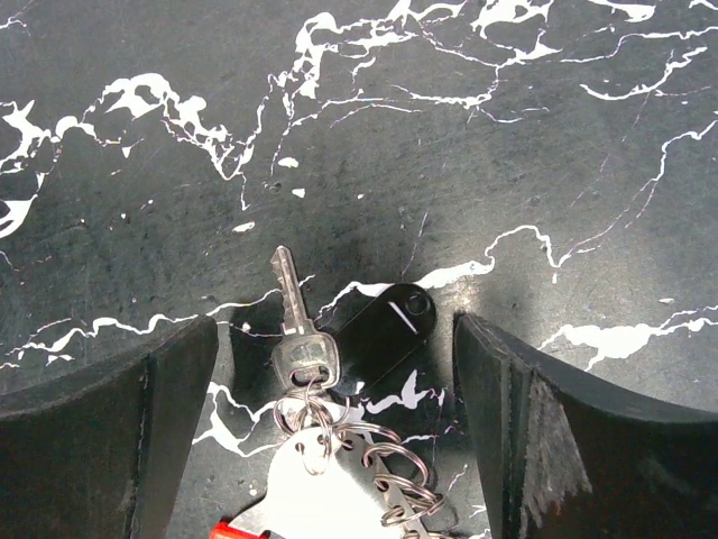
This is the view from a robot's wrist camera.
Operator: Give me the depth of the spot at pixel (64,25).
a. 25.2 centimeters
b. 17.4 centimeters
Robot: b. 17.4 centimeters
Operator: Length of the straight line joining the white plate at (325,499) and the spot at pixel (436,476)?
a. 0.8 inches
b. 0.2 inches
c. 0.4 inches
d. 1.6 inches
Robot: d. 1.6 inches
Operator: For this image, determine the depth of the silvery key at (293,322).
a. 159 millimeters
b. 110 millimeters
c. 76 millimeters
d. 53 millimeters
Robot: a. 159 millimeters
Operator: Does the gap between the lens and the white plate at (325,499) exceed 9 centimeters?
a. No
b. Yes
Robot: b. Yes
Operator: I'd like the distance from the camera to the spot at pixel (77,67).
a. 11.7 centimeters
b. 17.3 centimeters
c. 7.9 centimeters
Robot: b. 17.3 centimeters
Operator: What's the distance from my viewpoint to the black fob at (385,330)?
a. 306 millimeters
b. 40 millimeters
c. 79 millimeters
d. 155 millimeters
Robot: d. 155 millimeters
